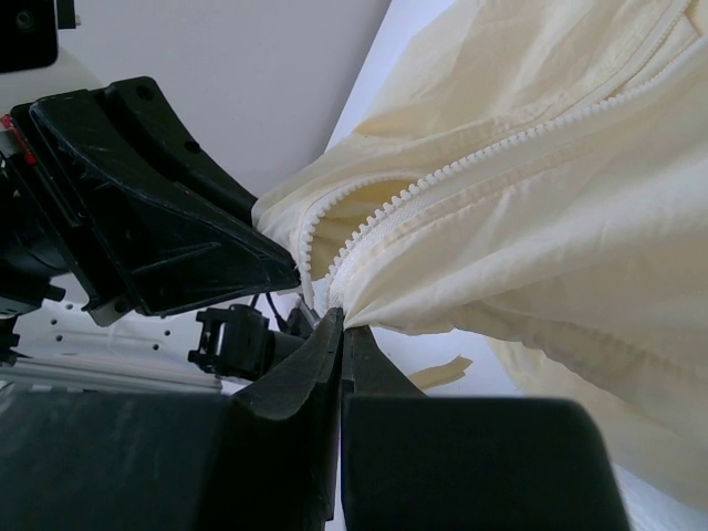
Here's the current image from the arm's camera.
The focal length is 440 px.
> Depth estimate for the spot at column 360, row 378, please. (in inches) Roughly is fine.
3 in
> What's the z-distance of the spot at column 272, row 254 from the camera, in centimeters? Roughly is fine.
17 cm
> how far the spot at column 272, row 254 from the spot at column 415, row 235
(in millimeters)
62 mm
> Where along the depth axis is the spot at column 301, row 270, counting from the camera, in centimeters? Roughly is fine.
17 cm
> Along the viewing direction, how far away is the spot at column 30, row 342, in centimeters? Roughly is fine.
45 cm
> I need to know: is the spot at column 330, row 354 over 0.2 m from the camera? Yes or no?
no
